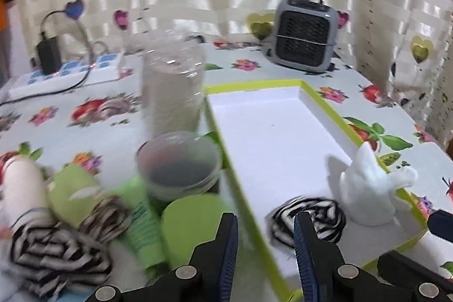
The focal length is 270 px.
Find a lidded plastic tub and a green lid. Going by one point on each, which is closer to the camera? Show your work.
Lidded plastic tub: at (179, 165), depth ~ 20.7 cm
Green lid: at (194, 226), depth ~ 16.5 cm
Compare the depths: 16.5 < 20.7
Closer to the camera: green lid
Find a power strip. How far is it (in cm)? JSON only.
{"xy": [59, 78], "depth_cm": 37.6}
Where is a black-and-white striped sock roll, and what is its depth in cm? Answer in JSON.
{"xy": [328, 214], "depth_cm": 22.3}
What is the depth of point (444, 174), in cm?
31.6
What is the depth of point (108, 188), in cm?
24.8
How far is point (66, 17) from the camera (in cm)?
40.0
